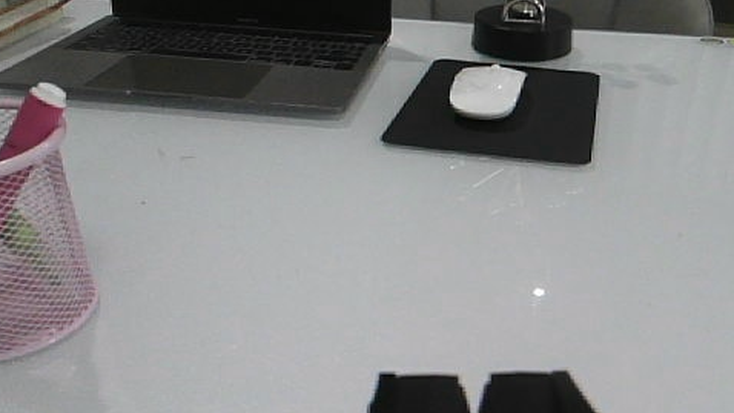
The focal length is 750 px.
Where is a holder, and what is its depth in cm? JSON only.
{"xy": [29, 246], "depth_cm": 35.4}
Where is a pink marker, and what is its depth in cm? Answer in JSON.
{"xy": [33, 123], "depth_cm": 34.5}
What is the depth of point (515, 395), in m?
0.109
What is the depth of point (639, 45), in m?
0.829
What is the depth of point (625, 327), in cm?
40.1
